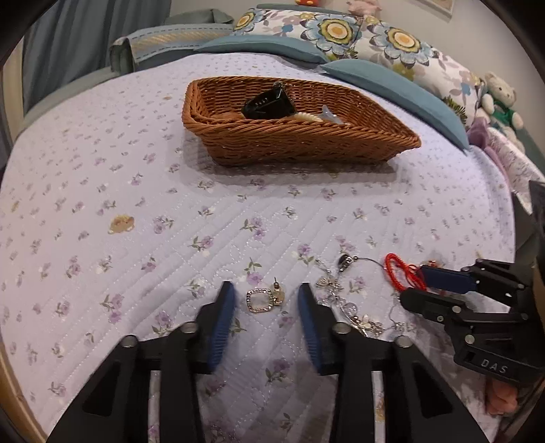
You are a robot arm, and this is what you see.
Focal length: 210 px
### Which one is closer to the lens, the spot at pixel <185, 63> or the spot at pixel <237, 105>, in this image?
A) the spot at pixel <185, 63>
B) the spot at pixel <237, 105>
B)

### Which one is closer to the lens, the spot at pixel <272, 380> or the spot at pixel <222, 73>, in this image?
A) the spot at pixel <222, 73>
B) the spot at pixel <272, 380>
B)

### Which one is closer to the lens, the spot at pixel <159, 236> or the spot at pixel <264, 217>, in this image?
A) the spot at pixel <264, 217>
B) the spot at pixel <159, 236>
B)

